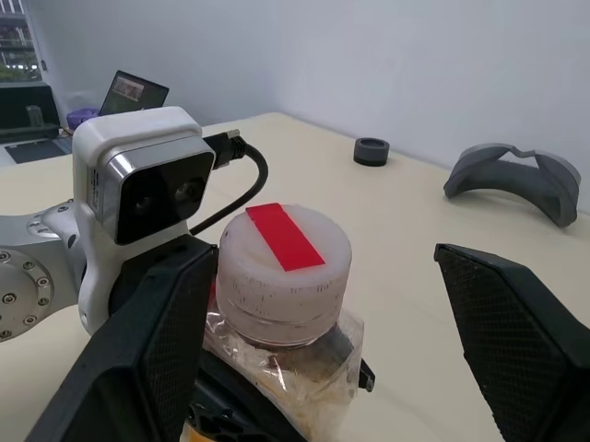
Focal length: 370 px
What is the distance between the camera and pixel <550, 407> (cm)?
6.1 centimetres.
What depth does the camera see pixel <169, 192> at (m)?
0.137 metres.
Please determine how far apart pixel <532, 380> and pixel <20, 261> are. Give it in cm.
20.8 centimetres.
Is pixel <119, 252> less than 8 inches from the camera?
Yes.
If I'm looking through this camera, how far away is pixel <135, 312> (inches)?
2.6 inches.
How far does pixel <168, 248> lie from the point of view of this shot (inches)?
6.1 inches.
